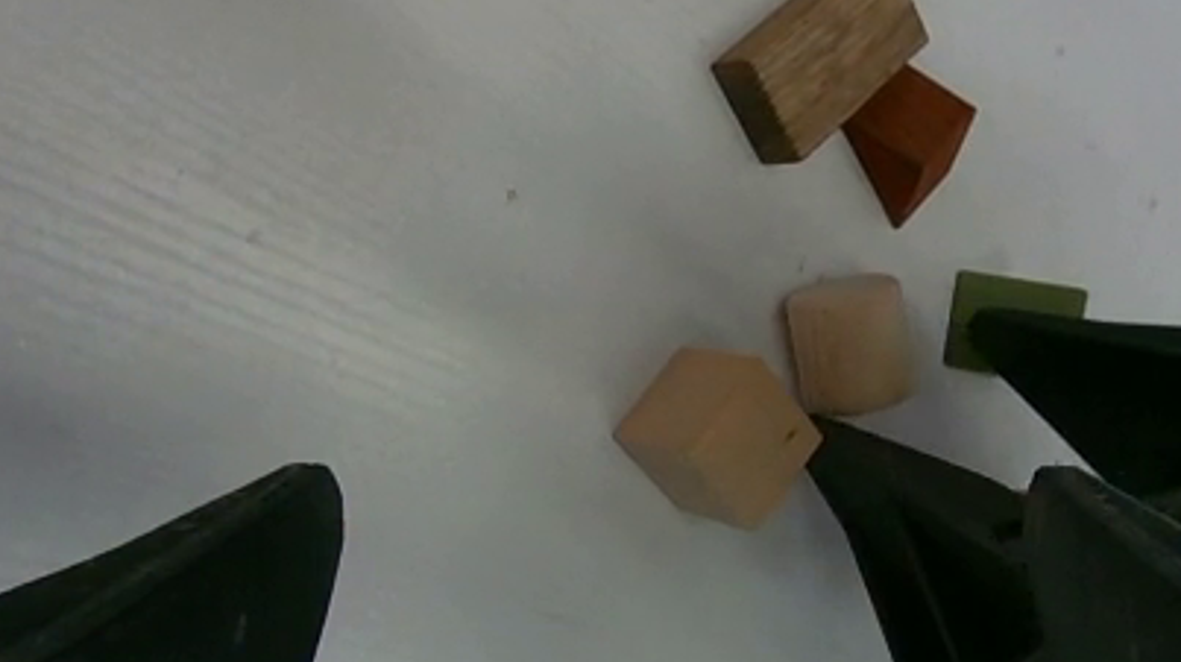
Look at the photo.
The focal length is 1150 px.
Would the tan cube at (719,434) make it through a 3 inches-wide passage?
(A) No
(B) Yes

(B)

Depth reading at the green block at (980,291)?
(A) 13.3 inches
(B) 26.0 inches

(A)

